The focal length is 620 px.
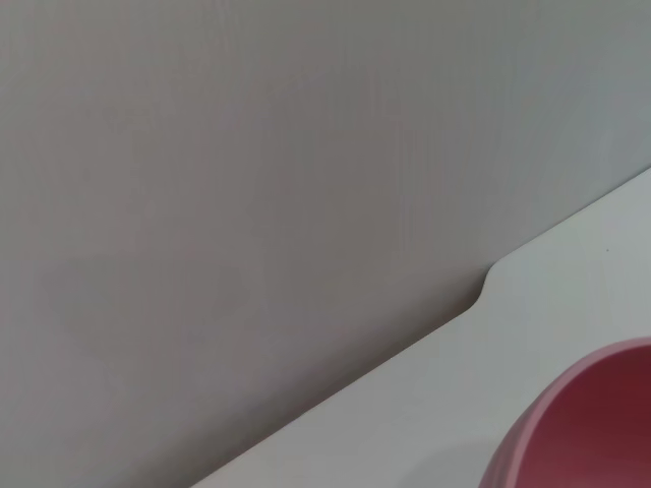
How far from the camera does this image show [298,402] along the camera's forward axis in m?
0.470

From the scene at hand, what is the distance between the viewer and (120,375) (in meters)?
0.341

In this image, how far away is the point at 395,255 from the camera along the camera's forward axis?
0.447m

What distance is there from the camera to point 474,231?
49.5cm

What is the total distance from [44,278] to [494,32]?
0.296 metres

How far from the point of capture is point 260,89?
11.82 inches

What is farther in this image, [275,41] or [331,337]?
[331,337]

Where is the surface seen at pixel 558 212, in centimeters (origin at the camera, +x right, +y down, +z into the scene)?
(21.6, -3.0, 56.2)

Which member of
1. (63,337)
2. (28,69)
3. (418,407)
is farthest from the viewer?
(418,407)

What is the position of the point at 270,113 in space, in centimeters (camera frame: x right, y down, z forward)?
(-2.4, -6.7, 31.1)

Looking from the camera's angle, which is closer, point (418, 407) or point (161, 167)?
point (161, 167)

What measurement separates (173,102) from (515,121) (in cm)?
26.9

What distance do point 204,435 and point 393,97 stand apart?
0.828 feet

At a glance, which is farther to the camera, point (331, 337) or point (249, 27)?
point (331, 337)

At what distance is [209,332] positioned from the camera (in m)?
0.367

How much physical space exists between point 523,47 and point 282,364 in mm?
267

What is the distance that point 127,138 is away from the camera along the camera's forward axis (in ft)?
0.889

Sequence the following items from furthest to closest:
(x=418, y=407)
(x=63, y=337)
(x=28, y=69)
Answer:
(x=418, y=407) → (x=63, y=337) → (x=28, y=69)

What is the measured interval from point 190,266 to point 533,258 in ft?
1.089

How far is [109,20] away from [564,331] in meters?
0.389

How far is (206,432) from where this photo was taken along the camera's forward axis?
419 millimetres

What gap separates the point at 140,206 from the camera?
292 mm

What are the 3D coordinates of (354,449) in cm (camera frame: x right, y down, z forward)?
(2.4, 13.7, 41.9)
